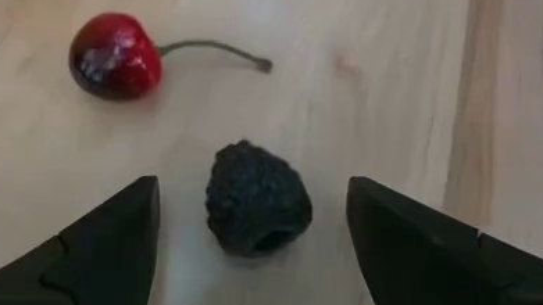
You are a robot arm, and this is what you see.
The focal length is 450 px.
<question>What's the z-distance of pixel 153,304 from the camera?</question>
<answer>Approximately 105 millimeters</answer>
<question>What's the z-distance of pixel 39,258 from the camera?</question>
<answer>Approximately 64 millimeters</answer>
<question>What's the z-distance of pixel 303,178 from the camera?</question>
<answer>Approximately 120 millimeters</answer>
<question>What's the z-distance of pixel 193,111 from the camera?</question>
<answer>Approximately 123 millimeters</answer>
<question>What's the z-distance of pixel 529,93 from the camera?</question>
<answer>Approximately 138 millimeters</answer>
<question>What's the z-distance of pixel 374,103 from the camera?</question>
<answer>Approximately 131 millimeters</answer>
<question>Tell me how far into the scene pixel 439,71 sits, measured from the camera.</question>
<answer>Approximately 137 millimeters</answer>
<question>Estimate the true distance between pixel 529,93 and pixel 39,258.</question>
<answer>Approximately 135 millimeters</answer>
